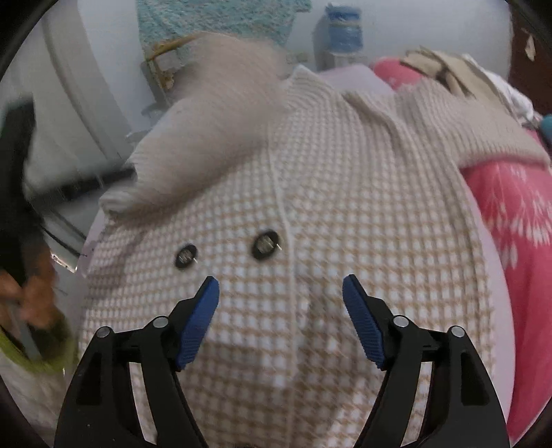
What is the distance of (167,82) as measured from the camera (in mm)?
973

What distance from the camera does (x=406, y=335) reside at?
0.205ft

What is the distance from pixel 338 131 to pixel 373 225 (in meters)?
0.141

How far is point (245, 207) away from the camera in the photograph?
7.60 inches

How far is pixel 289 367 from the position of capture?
0.112 metres

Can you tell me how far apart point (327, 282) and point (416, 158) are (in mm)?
155

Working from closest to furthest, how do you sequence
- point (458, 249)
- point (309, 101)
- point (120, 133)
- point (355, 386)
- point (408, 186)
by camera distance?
point (355, 386) → point (458, 249) → point (408, 186) → point (309, 101) → point (120, 133)

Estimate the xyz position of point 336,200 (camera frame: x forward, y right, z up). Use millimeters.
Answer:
(181, 48, 24)

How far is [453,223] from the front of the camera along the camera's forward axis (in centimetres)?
12.9

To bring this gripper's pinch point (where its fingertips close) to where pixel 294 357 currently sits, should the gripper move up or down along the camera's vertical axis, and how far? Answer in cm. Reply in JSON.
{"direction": "down", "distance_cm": 4.5}

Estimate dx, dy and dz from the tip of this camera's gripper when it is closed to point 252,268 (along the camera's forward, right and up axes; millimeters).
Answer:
(28, -23, 5)

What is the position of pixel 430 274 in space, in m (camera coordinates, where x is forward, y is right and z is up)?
(0.122, 0.105, -0.034)

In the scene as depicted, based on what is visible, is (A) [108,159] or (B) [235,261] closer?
(B) [235,261]

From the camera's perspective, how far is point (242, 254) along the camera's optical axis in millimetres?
166

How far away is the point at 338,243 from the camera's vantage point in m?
0.157

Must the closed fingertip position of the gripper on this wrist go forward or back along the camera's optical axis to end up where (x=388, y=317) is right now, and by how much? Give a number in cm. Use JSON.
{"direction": "back", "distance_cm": 5.4}

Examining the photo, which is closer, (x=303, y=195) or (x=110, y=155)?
(x=303, y=195)

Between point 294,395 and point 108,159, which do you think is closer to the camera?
point 294,395

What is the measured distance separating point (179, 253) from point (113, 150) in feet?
5.413

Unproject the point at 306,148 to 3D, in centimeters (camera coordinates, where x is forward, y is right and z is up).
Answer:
(22.9, 2.8, 8.9)

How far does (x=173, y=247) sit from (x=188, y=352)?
0.143 meters

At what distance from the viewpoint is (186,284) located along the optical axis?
157 mm

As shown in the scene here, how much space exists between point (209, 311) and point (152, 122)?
175.0 centimetres

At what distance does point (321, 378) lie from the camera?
105 millimetres

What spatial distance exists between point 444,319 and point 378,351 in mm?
84

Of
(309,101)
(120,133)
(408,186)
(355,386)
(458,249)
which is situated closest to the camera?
(355,386)

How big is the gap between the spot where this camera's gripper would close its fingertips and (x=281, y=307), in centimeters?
1.9
